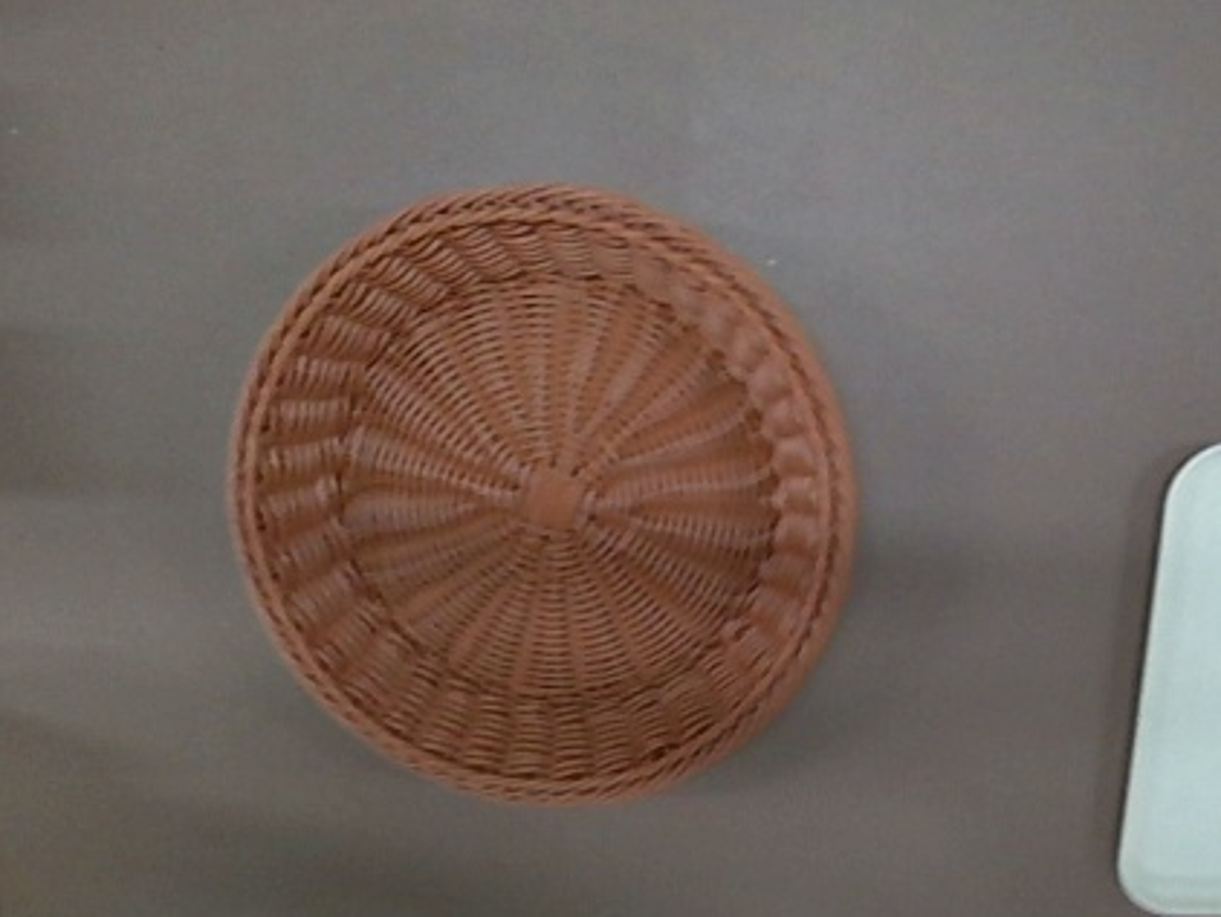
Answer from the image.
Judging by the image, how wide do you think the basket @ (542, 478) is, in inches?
11.4 inches

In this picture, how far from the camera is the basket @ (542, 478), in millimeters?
567 millimeters

